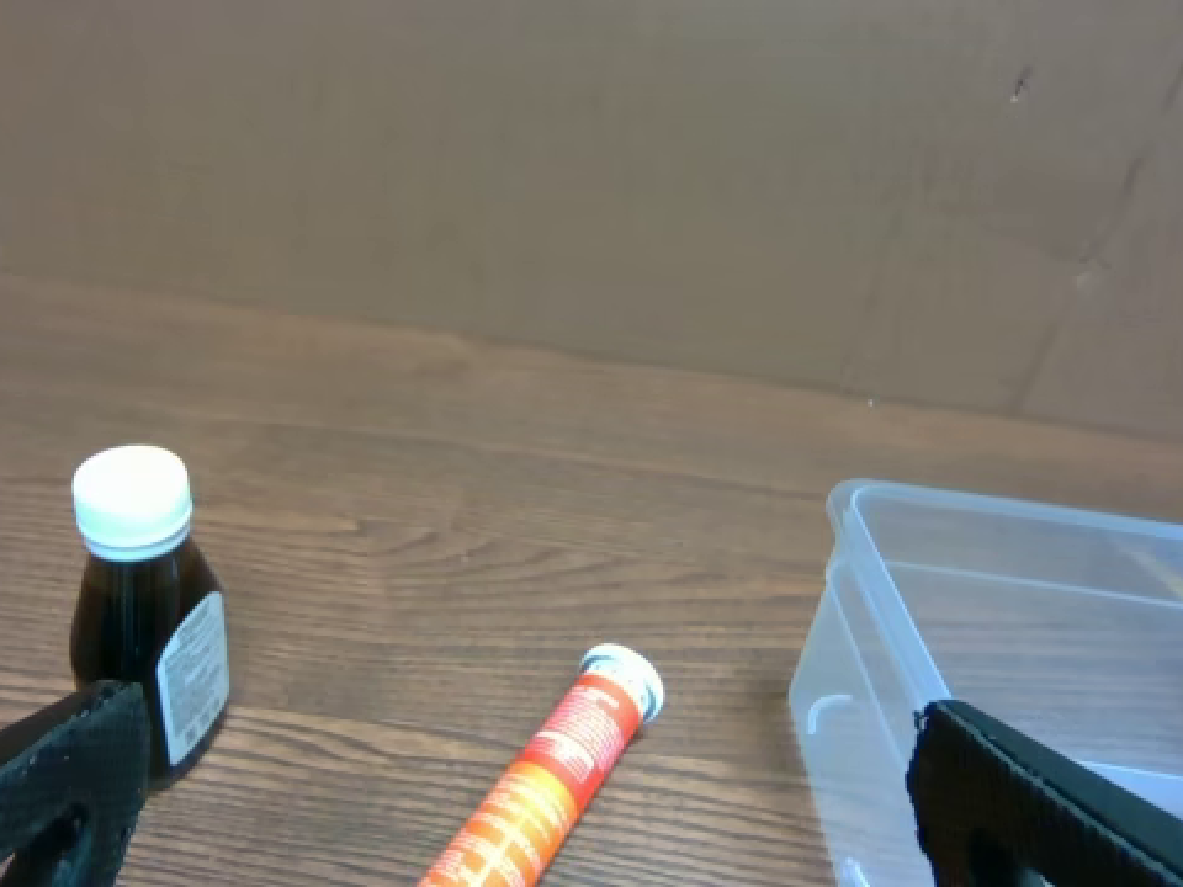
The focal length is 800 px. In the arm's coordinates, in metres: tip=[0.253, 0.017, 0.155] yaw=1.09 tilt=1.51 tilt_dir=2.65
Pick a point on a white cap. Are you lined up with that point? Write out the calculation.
White cap: pixel (134, 484)
Spot straight below the gripper: below the picture
Error right in the picture ≈ -0.099 m
Error up in the picture ≈ 0.115 m
Picture right, in the arm's axes = (cos(yaw), sin(yaw)) = (cos(1.09), sin(1.09)) = (0.462, 0.887)
Picture up, in the arm's axes = (-sin(yaw), cos(yaw)) = (-0.887, 0.462)
Move = error right × picture right + error up × picture up = -0.099 × (0.462, 0.887) + 0.115 × (-0.887, 0.462) = (-0.148, -0.035) m
Target = tip + move = (0.253, 0.017) + (-0.148, -0.035) = (0.105, -0.018) m
Length of the move = √((-0.148)² + (-0.035)²) = 0.152 m
Lined up (within 0.02 m)? 0.152 ≥ 0.02, so no
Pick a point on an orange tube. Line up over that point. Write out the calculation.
Orange tube: pixel (506, 846)
Spot straight below the gripper: below the picture
Error right in the picture ≈ 0.014 m
Error up in the picture ≈ 0.074 m
Picture right, in the arm's axes = (cos(yaw), sin(yaw)) = (cos(1.09), sin(1.09)) = (0.462, 0.887)
Picture up, in the arm's axes = (-sin(yaw), cos(yaw)) = (-0.887, 0.462)
Move = error right × picture right + error up × picture up = 0.014 × (0.462, 0.887) + 0.074 × (-0.887, 0.462) = (-0.059, 0.047) m
Target = tip + move = (0.253, 0.017) + (-0.059, 0.047) = (0.194, 0.064) m
Length of the move = √((-0.059)² + 0.047²) = 0.075 m
Lined up before moving (within 0.02 m)? 0.075 ≥ 0.02, so no
